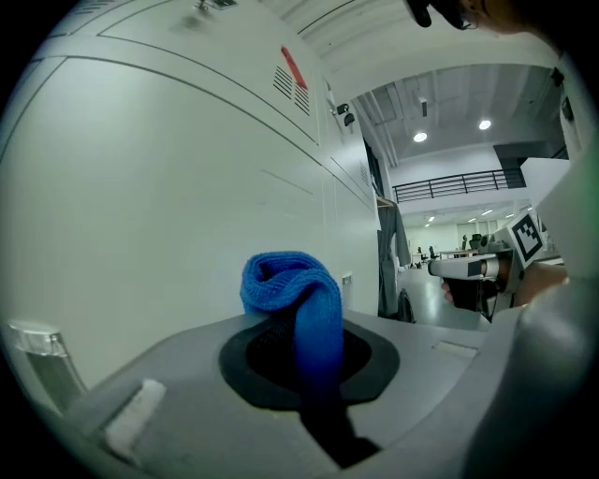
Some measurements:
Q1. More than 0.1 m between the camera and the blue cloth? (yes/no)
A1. No

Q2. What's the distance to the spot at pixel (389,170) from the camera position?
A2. 5.32 m

